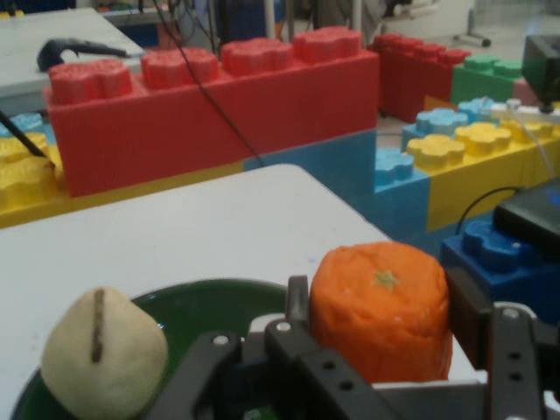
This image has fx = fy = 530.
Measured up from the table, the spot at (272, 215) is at 0.0 centimetres.
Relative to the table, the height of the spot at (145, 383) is 3.7 centimetres.
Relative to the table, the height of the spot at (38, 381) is 3.3 centimetres.
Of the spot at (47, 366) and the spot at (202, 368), the spot at (202, 368) is higher.
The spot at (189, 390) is 20.2 centimetres above the table.
